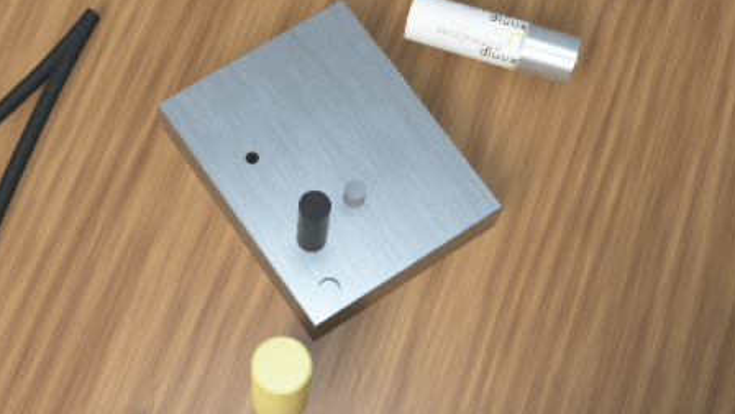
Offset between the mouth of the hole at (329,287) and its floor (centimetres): 0.3 cm
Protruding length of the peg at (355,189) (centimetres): 0.7 cm
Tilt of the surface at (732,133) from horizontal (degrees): 0 degrees
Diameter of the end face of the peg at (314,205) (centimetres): 1.1 cm
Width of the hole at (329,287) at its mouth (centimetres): 0.8 cm
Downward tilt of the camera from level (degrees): 66 degrees
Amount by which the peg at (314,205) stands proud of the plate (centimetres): 2.9 cm
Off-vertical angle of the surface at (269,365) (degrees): 90 degrees
